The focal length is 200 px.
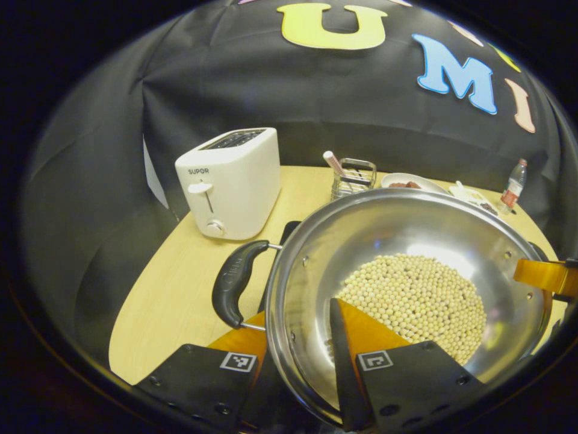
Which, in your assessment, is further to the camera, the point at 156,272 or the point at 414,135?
the point at 414,135

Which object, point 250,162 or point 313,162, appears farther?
point 313,162

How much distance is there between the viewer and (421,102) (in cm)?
37.0

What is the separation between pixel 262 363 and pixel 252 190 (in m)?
0.251

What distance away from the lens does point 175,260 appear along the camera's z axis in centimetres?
29.6

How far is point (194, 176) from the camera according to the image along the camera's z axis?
24.4 cm

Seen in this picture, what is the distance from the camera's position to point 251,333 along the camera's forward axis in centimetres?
9.2

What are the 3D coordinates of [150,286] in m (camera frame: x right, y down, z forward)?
(-0.240, 0.130, 0.247)

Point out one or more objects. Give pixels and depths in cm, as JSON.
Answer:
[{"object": "round steel pot", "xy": [402, 242], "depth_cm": 19.0}]

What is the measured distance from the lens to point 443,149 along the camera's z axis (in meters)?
0.427

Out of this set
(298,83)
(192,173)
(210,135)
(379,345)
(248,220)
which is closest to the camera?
(379,345)

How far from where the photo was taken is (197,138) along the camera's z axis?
57.0 cm

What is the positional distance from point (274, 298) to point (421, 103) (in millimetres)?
648

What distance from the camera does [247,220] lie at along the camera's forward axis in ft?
0.974

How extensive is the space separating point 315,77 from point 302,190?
1.261 feet

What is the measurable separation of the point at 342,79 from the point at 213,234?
1.825 ft

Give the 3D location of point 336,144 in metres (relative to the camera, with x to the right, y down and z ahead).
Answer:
(0.142, -0.250, 0.537)

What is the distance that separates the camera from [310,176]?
512 millimetres
